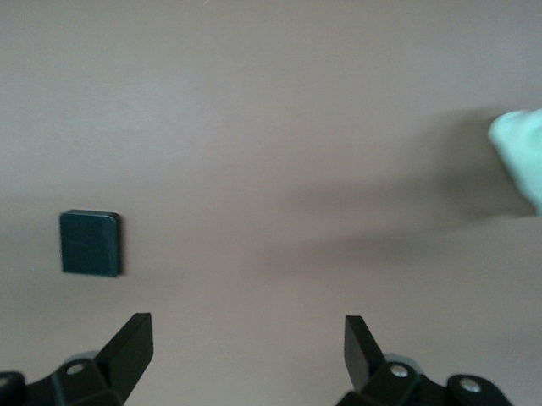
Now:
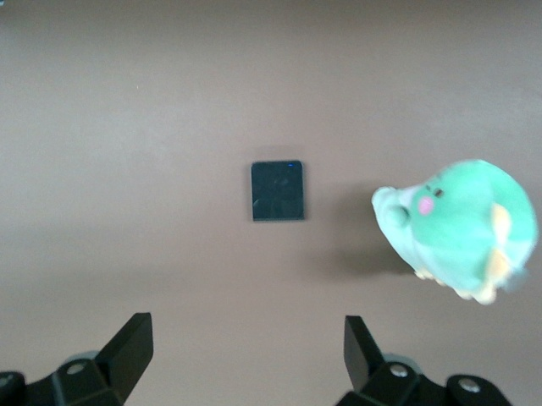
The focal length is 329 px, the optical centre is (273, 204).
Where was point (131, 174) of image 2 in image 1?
[199, 111]
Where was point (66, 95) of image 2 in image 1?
[115, 14]
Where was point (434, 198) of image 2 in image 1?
out of view
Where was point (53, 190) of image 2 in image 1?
[104, 136]
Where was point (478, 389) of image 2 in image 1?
on the gripper
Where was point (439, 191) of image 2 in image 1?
out of view
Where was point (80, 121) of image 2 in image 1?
[134, 47]
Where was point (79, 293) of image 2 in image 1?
[140, 258]
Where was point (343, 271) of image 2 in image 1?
[452, 215]
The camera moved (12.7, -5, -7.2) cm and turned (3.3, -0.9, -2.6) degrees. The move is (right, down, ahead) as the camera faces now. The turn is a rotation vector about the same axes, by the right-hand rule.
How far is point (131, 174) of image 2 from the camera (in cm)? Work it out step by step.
Match in image 1: (199, 111)
Lens distortion: small
With the camera's turn undone = (199, 111) rotated by (-3.3, 0.9, 2.6) degrees = (209, 128)
Disparity in x = 209 - 131 = 78 px
Pixels from centre = 209 - 273 = -64 px
Depth = (focal length · move right - pixels from centre · move ahead) / disparity = (329 · 12.7 - (-64) · (-7.2)) / 78 = (4178.3 - 460.8) / 78 = 3717.5 / 78 = 47.7 cm
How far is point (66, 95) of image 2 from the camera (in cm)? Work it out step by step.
Match in image 1: (115, 14)
Lens distortion: small
With the camera's turn undone = (115, 14) rotated by (-3.3, 0.9, 2.6) degrees = (134, 33)
Disparity in x = 134 - 66 = 68 px
Pixels from centre = 134 - 273 = -139 px
Depth = (focal length · move right - pixels from centre · move ahead) / disparity = (329 · 12.7 - (-139) · (-7.2)) / 68 = (4178.3 - 1000.8) / 68 = 3177.5 / 68 = 46.7 cm
